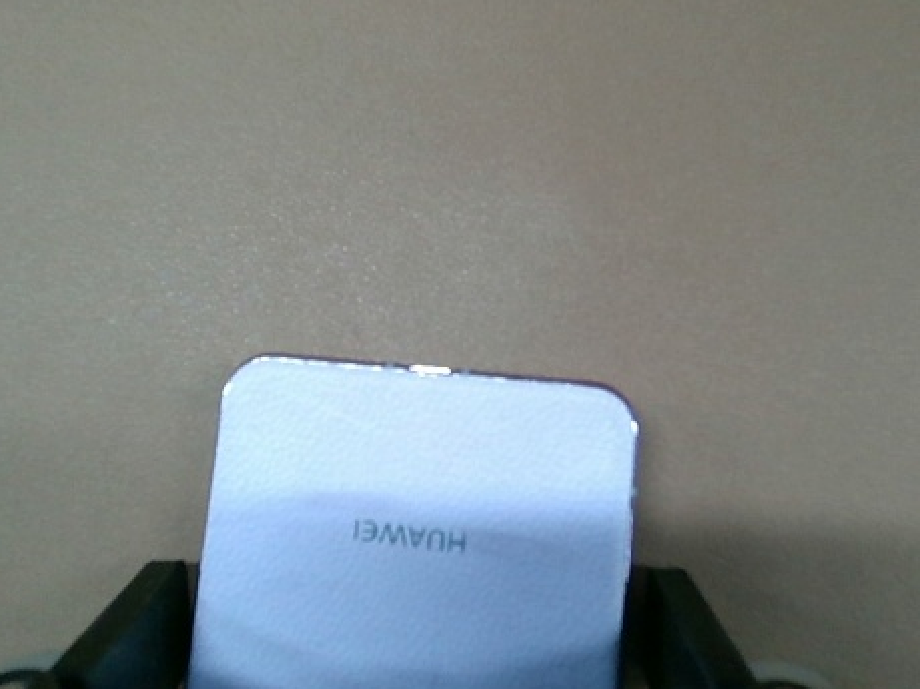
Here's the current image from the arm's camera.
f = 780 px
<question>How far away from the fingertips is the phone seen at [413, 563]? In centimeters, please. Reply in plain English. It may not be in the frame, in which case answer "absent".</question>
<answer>The phone seen at [413, 563] sits 3.3 centimeters from the gripper's fingertips.</answer>
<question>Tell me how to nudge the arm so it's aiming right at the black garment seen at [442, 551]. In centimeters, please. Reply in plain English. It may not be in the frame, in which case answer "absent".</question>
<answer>absent</answer>
